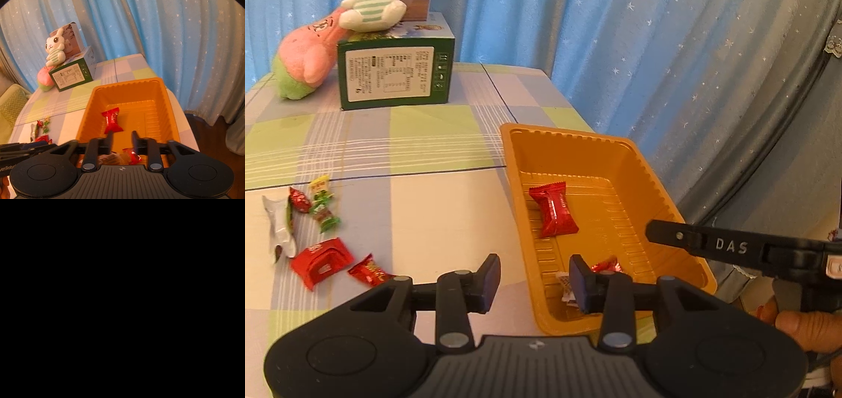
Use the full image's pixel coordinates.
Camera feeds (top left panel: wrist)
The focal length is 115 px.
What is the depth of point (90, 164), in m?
0.058
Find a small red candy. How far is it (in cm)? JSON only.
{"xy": [132, 158], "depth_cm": 22.5}
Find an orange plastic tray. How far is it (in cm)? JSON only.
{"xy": [127, 87], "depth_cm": 34.6}
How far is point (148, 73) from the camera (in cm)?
47.4
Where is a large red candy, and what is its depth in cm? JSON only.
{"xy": [113, 121], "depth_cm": 29.6}
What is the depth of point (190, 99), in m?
0.942
